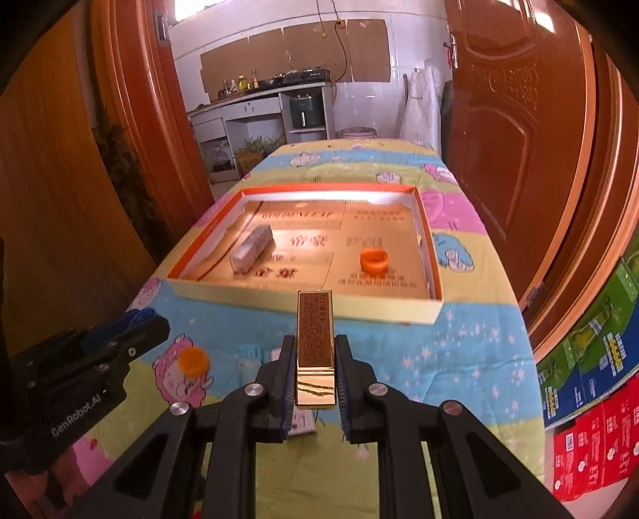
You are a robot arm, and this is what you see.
spatial distance the silver box at (x=253, y=248) to the cartoon tablecloth at (x=459, y=351): 249 mm
direct distance the teal box at (x=249, y=353)–point (x=195, y=240): 189 mm
the silver box at (x=253, y=248) observed depth: 286 mm
the cartoon tablecloth at (x=459, y=351) camera depth: 185 mm
camera distance difference point (x=318, y=120) vs the teal box at (x=249, y=353): 1418 mm
range to point (x=399, y=99): 1638 mm
point-to-point distance point (x=204, y=208)–point (x=399, y=99): 2098 mm
distance camera to point (x=204, y=208): 451 mm
